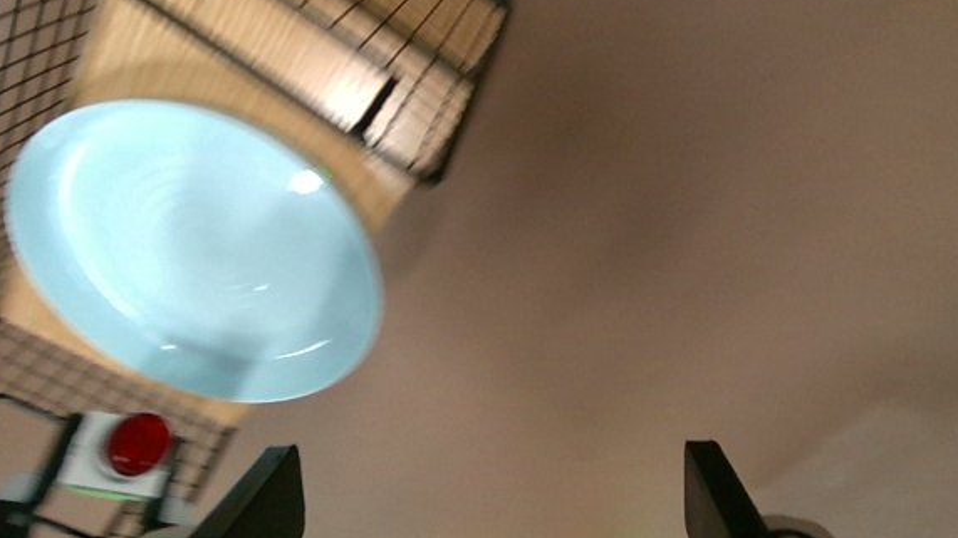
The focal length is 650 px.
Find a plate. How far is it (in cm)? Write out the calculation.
Pixel: (183, 250)
Edge pixels: (16, 161), (373, 339)
Span in pixels = √((373 − 16)² + (339 − 161)²) = 399 px
Real span ≈ 19.0 cm
Depth = focal length × real span / span in pixels = 650 × 19.0 / 399 = 31.0 cm
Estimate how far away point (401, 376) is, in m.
0.61
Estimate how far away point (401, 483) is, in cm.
69.8
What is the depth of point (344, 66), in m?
0.28
